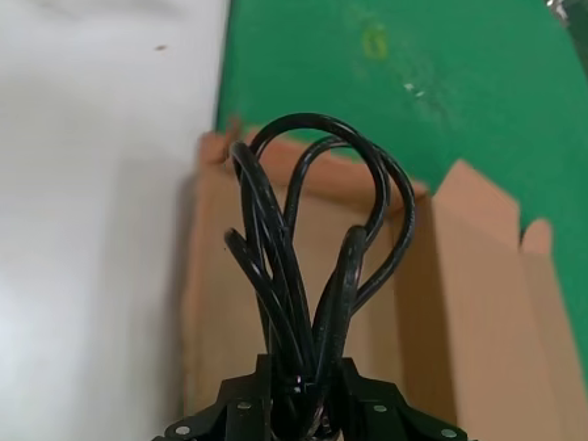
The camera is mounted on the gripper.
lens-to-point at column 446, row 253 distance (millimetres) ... 439
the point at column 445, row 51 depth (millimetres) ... 653
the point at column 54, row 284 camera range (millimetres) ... 322
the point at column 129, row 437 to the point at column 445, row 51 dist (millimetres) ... 568
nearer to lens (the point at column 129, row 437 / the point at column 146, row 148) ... point at column 129, row 437
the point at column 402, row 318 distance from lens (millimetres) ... 431
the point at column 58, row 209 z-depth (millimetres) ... 342
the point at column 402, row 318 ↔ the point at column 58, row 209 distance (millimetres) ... 278
